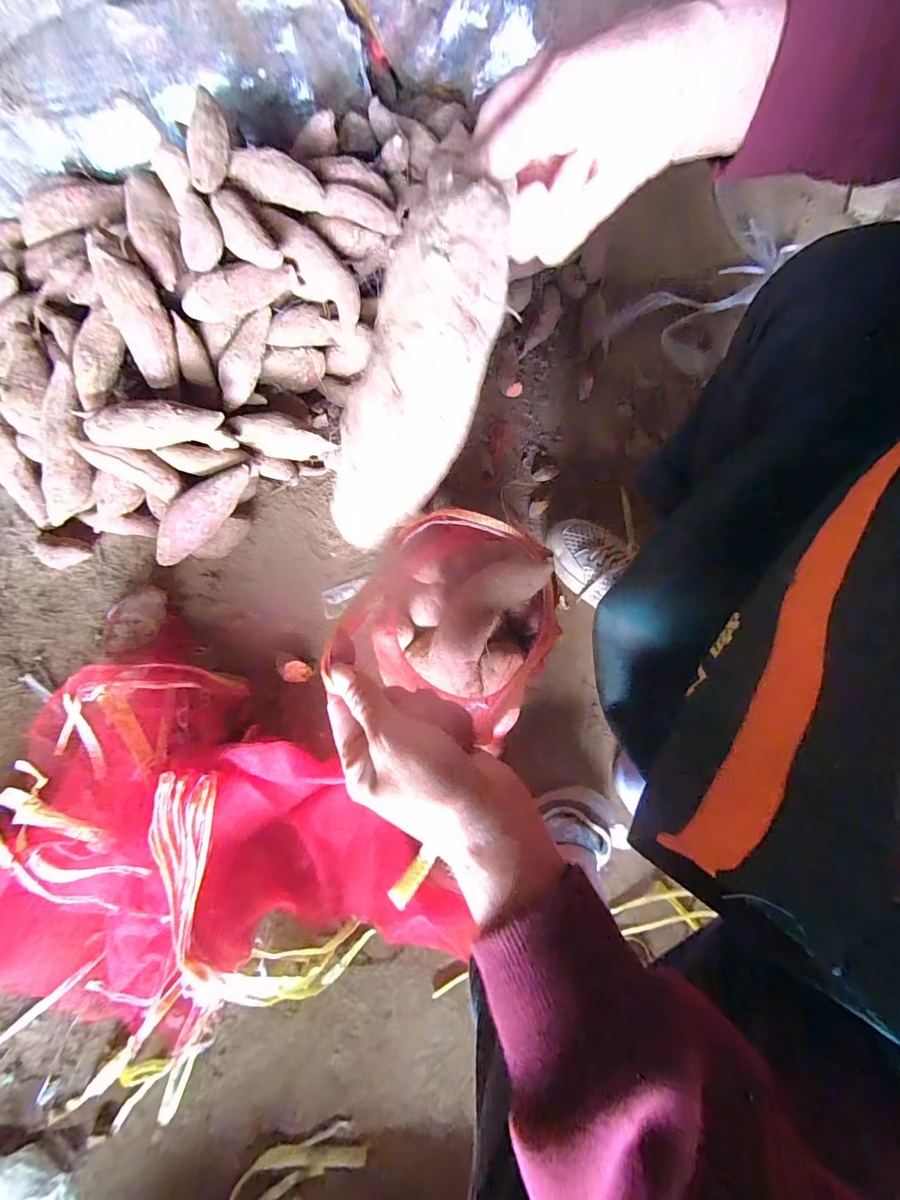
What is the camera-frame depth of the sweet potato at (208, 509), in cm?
62.6
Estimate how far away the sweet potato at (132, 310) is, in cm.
56.3
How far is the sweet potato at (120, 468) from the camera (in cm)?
60.1
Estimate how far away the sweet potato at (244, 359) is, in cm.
62.9
